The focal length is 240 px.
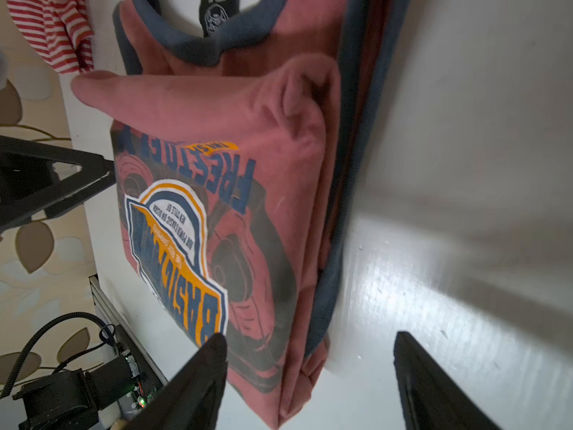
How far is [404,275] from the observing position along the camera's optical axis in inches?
4.40

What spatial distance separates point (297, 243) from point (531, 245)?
0.09 m

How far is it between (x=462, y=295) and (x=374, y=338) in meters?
0.05

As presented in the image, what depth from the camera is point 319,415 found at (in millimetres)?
170

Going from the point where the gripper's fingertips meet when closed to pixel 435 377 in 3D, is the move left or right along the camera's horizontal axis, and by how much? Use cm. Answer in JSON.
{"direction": "right", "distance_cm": 3.6}

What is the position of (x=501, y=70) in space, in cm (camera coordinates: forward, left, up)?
(7.5, -7.4, 4.7)

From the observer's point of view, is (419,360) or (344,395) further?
(344,395)

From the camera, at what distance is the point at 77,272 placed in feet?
2.19

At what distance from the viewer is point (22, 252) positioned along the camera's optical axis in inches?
23.13

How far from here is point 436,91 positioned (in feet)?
0.29

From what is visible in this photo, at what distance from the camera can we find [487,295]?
91 millimetres

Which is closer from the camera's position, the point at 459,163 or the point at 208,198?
the point at 459,163

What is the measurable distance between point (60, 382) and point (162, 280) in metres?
0.40

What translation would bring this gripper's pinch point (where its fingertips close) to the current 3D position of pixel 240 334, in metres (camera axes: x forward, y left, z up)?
(0.037, 0.031, -0.011)

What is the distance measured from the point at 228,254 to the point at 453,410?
105mm

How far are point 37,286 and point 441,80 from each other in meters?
0.86

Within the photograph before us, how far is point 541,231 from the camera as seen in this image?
7.7cm

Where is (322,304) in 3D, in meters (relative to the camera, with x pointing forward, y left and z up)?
(0.133, -0.020, -0.046)

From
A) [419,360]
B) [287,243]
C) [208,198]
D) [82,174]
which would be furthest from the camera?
[82,174]

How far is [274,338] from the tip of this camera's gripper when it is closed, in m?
0.03

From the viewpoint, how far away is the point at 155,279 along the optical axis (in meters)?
0.21

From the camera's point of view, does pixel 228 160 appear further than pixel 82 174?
No

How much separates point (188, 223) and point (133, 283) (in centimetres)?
34.4

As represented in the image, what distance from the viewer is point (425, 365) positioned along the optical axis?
0.07m

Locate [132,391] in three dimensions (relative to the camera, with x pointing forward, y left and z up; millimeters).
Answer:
(480, 283, -307)

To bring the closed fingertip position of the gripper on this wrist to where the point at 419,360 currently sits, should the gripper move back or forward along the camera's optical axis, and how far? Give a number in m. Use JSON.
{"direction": "back", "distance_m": 0.021}

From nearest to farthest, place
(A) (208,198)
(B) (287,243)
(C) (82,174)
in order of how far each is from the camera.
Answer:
(B) (287,243)
(A) (208,198)
(C) (82,174)
